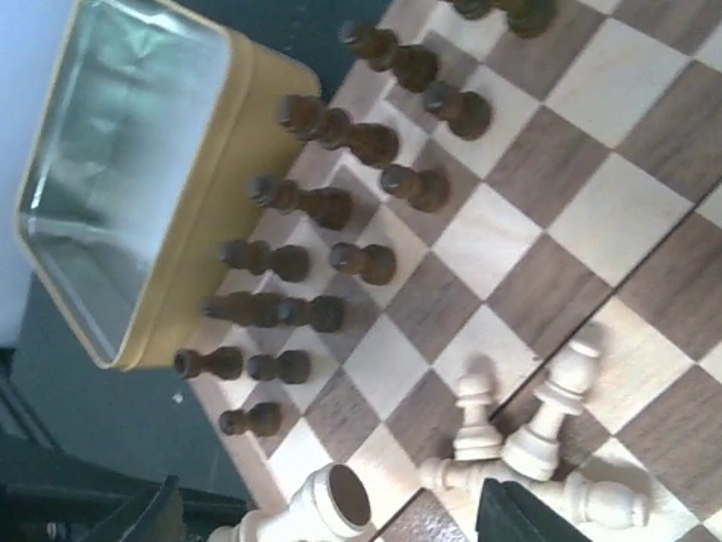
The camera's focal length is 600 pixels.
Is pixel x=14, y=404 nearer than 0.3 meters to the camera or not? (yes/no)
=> No
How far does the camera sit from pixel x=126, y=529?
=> Approx. 0.070 meters
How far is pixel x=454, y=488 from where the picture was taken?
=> Approx. 0.205 meters
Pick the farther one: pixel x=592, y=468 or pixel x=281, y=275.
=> Pixel x=281, y=275
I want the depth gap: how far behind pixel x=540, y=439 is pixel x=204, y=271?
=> Approx. 0.122 meters
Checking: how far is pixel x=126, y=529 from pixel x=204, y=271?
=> Approx. 0.236 meters
